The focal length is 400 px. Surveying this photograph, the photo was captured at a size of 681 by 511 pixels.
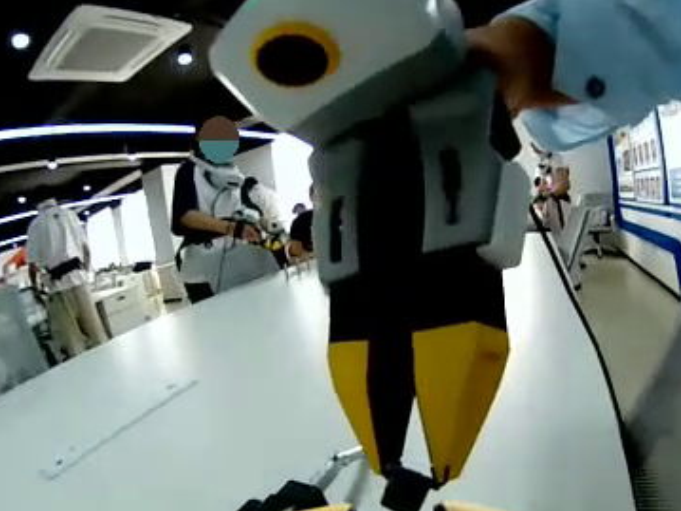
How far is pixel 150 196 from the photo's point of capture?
19.745 feet

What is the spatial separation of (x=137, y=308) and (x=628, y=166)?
17.022ft

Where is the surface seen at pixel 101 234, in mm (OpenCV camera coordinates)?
(-4059, -518, 5912)

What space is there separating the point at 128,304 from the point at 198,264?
2413mm

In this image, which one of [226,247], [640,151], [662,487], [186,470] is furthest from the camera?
[640,151]

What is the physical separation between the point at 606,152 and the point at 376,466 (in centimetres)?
520.3

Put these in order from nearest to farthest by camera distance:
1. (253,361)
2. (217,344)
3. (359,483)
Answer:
1. (359,483)
2. (253,361)
3. (217,344)

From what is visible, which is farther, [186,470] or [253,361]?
[253,361]

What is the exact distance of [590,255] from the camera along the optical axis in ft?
13.640

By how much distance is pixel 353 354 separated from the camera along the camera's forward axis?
0.417 ft

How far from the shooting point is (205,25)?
114.83 inches

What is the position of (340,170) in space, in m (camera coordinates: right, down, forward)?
(-0.001, -0.033, 0.152)

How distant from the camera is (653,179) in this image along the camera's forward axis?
8.844ft

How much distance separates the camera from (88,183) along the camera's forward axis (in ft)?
19.122

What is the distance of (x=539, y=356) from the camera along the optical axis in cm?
44.6

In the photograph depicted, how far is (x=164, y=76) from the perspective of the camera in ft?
12.208

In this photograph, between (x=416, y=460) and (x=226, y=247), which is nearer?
(x=416, y=460)

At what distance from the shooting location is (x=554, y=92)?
175 millimetres

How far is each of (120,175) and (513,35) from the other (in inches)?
279.90

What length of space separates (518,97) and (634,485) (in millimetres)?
285

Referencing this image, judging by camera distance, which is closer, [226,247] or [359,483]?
[359,483]

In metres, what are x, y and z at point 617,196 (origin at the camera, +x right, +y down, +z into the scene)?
(3.148, -0.827, 3.822)

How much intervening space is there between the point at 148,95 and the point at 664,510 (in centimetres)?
502.3
